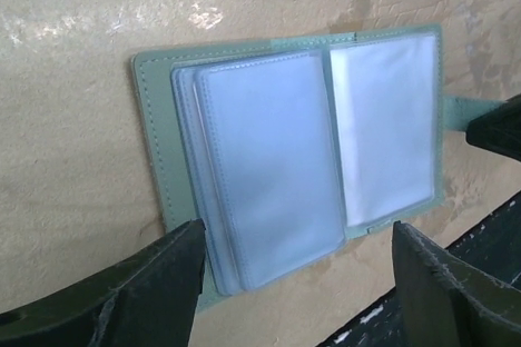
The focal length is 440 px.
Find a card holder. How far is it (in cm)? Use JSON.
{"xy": [310, 145], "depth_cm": 19.1}
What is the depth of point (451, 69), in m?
0.270
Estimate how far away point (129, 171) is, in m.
0.157
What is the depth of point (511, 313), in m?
0.074
